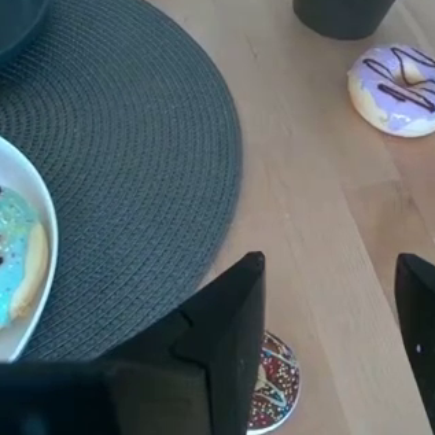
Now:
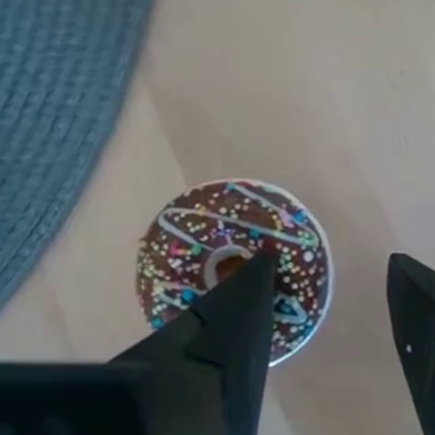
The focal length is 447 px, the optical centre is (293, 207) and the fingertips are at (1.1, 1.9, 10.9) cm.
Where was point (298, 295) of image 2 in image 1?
[284, 391]
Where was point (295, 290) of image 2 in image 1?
[284, 388]
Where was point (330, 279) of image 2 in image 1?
[303, 389]
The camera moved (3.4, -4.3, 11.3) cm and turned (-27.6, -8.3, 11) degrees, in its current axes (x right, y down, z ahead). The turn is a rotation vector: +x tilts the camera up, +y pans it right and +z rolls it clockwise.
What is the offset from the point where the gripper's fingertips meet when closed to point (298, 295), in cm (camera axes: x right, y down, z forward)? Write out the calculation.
In image 1: (284, 391)
Lens distortion: small
With the camera's turn undone = (284, 391) rotated by (27.6, 8.3, -11) degrees = (361, 160)
Disparity in y = 160 − 295 = -135 px
Pixels from centre = 160 − 207 = -47 px
Depth = (focal length × move down − pixels from centre × move ahead) ÷ disparity = (447 × (-4.3) − (-47) × 11.3) ÷ (-135) = (-1922.1 − (-531.1)) ÷ (-135) = -1391 ÷ (-135) = 10.3 cm
Right of the camera = (x − centre x) × depth ÷ focal length = (298 − 293) × 10.3 ÷ 447 = 0.1 cm
Down from the camera = (y − centre y) × depth ÷ focal length = (295 − 207) × 10.3 ÷ 447 = 2.0 cm
From the fingertips = (right, down, depth) − fingertips = (0.1, 2.0, 10.3) − (1.1, 1.9, 10.9) = (-1.0, 0.1, -0.6) cm
Would closing now pinch that exact spot? yes
